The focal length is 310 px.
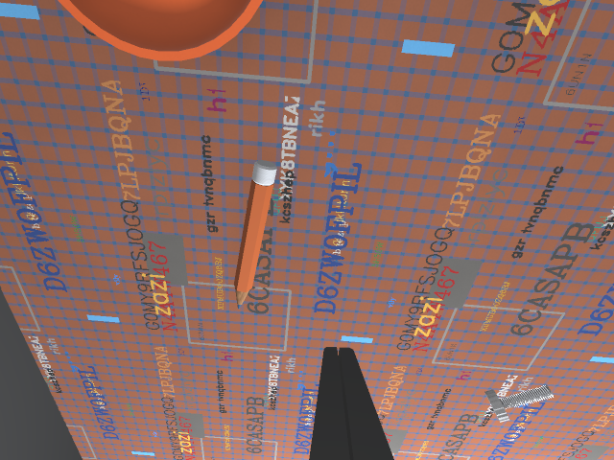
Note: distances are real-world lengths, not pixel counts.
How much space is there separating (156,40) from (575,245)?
0.721ft

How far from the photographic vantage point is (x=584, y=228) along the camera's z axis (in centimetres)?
16.6

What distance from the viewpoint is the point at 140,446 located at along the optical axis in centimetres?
27.2

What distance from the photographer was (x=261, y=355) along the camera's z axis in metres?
0.214

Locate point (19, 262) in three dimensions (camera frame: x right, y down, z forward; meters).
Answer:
(-0.168, 0.019, 0.177)

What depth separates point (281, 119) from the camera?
0.458 ft

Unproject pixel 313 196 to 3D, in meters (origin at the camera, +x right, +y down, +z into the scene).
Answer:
(0.003, -0.017, 0.158)

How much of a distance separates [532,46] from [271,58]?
10.4 cm

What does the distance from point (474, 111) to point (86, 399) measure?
0.323 m

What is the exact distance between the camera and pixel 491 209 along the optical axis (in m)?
0.161

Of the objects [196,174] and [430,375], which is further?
[430,375]

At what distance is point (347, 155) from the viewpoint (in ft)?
0.485

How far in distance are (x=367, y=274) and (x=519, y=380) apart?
146 millimetres

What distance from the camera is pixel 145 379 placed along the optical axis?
22.7cm

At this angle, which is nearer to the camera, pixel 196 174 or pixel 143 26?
pixel 143 26

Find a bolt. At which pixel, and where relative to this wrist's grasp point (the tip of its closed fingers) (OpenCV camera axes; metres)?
[516,400], offset (0.133, 0.079, 0.126)

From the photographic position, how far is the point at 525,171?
0.497 ft

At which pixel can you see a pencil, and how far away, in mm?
(253,227), 155 mm
